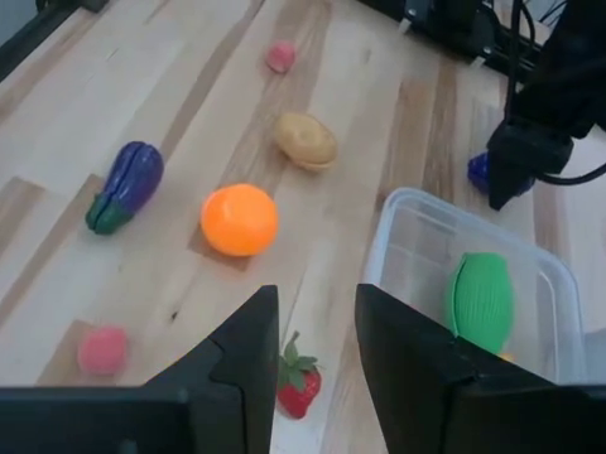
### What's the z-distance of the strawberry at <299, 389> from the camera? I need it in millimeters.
Roughly 250 mm from the viewpoint.

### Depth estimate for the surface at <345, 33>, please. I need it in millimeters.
Around 485 mm.

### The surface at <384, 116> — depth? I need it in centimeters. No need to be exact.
It's about 44 cm away.

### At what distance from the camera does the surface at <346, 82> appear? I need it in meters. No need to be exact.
That's 0.44 m.

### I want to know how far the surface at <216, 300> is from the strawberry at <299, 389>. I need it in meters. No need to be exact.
They're about 0.08 m apart.

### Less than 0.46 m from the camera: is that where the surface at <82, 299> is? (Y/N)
Y.

